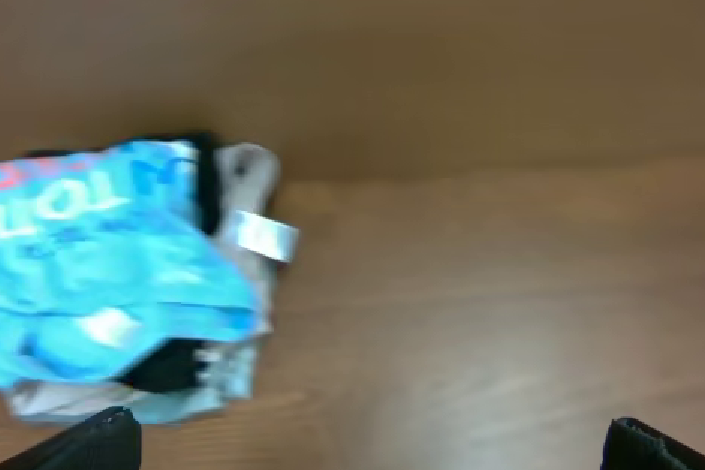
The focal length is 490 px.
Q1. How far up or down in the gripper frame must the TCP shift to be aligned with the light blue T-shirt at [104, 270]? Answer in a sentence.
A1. It's 107 millimeters down.

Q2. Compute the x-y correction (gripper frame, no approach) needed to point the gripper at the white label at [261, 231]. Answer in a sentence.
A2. Move 114 millimeters to the left and 114 millimeters down.

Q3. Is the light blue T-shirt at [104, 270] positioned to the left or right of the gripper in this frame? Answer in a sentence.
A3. Pretty sure it's left.

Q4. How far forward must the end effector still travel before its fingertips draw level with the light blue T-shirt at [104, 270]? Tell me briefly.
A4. Approximately 282 millimeters.

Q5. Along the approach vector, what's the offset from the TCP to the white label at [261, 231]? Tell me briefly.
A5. 382 millimeters along the approach axis.

